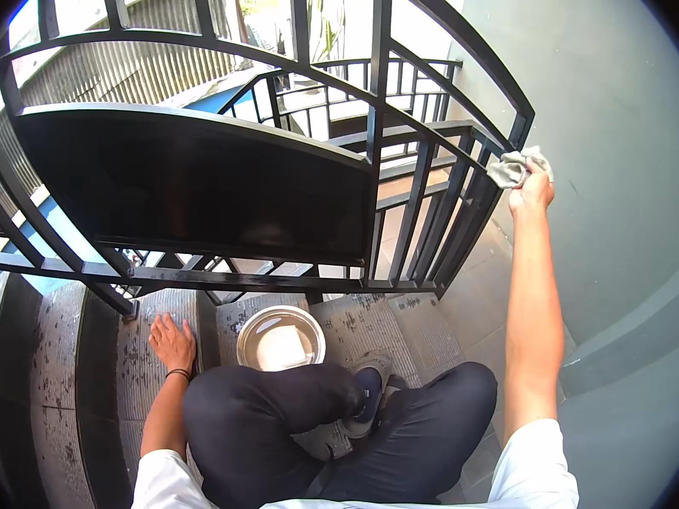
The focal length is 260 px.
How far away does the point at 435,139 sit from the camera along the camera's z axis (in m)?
0.459

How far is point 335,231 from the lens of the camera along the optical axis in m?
0.617

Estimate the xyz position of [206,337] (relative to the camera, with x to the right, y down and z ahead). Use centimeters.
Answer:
(-35.8, 22.4, 61.7)

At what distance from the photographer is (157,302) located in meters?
0.606

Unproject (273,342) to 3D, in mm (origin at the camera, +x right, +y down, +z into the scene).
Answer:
(-181, 242, 680)

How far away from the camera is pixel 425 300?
1.163 meters

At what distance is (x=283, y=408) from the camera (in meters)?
0.313

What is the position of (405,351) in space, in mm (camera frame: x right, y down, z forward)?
(232, 340, 855)

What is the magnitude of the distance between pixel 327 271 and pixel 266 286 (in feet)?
2.056

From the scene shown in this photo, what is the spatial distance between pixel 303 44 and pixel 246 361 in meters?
0.694

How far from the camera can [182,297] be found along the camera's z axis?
0.618m

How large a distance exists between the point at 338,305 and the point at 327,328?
0.321ft

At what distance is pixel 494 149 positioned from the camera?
616mm

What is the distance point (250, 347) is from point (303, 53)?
0.673 m

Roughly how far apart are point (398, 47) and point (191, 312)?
2.384ft

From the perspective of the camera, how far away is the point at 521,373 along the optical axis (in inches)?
10.23

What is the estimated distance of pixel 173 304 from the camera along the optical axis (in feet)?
1.978
